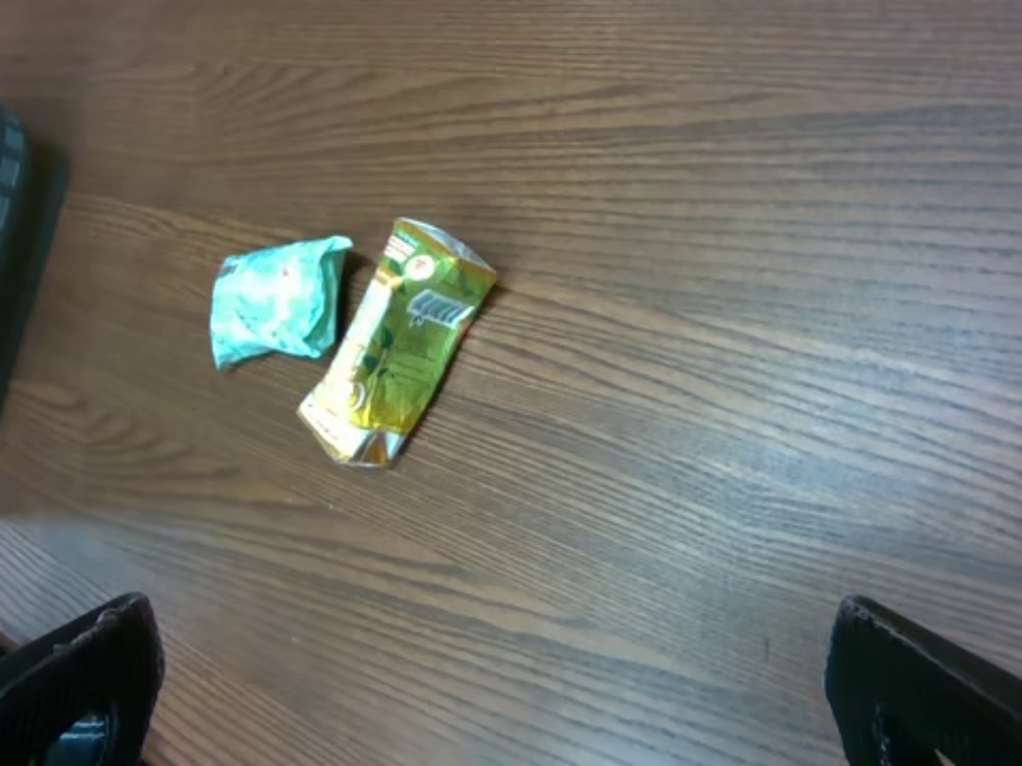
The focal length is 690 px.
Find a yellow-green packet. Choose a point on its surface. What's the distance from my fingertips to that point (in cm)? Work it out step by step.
Where the fingertips would meet: pixel (488, 633), depth ~ 9.5 cm
Yellow-green packet: pixel (360, 411), depth ~ 36.8 cm
Ahead = object depth - fingertip depth = 36.8 - 9.5 = 27.3 cm
Right of the fingertips ~ -6.8 cm
Down from the fingertips ~ -1.8 cm
Straight-line distance = sqrt(ahead**2 + right**2 + down**2) = sqrt(27.3**2 + (-6.8)**2 + (-1.8)**2) = 28.2 cm
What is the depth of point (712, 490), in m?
0.33
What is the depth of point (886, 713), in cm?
8.1
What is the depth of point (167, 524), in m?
0.49
